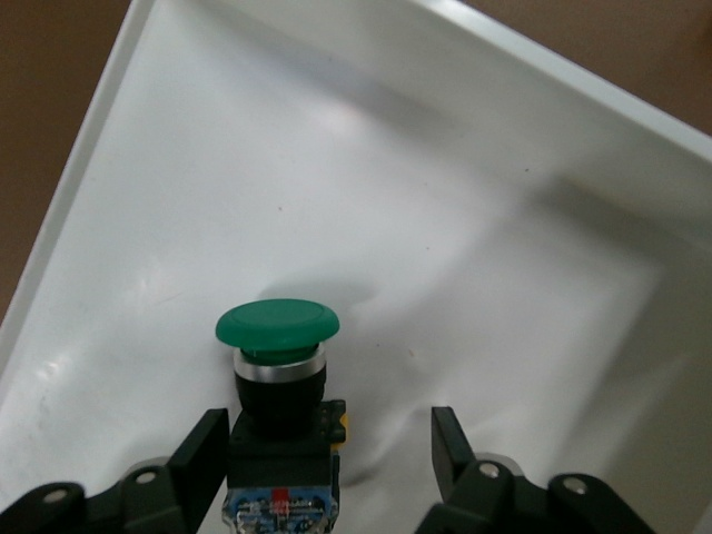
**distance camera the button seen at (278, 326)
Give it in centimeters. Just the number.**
14.1

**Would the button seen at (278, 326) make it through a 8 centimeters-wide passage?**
Yes

